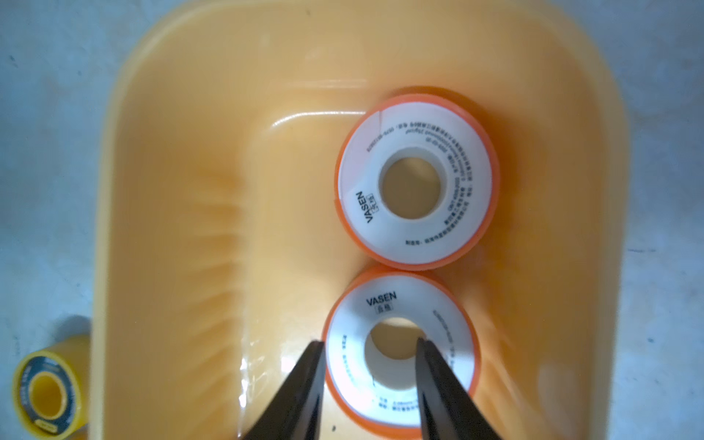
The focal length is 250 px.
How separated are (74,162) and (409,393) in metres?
0.252

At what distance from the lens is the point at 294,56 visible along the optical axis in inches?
3.91

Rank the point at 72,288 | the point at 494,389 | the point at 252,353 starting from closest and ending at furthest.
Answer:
the point at 494,389, the point at 252,353, the point at 72,288

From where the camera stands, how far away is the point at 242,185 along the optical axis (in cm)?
14.2

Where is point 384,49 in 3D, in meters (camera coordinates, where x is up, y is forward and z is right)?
(0.058, 0.093, 0.009)

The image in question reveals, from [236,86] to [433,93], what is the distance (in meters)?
0.087

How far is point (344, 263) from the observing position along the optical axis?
5.46 inches

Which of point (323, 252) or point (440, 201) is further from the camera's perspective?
point (323, 252)

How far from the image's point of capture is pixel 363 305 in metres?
0.111

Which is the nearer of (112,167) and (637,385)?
(112,167)

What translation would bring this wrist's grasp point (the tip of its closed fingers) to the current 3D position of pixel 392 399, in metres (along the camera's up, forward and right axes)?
(-0.026, 0.014, 0.014)

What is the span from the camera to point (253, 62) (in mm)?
100

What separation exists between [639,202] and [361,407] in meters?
0.162

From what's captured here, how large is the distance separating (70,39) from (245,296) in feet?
0.680

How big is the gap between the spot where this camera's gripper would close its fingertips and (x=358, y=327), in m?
0.016

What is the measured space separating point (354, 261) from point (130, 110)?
0.112 m

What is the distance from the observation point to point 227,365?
0.141m

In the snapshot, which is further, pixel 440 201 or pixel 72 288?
pixel 72 288

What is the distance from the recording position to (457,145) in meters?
0.105

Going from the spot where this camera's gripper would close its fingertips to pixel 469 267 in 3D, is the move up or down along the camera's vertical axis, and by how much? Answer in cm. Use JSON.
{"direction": "up", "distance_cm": 2.5}

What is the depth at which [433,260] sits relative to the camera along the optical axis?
109mm

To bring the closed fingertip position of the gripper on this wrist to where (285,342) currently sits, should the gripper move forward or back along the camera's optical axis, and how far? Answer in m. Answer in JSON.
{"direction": "forward", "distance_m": 0.049}

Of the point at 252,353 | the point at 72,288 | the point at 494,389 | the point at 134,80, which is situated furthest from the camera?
the point at 72,288

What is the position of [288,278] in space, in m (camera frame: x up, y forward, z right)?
(-0.035, 0.143, -0.042)

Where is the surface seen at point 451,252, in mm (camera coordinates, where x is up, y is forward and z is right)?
(-15, 107, 40)

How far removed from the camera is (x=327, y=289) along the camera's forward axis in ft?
0.461

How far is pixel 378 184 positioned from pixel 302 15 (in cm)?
6.5
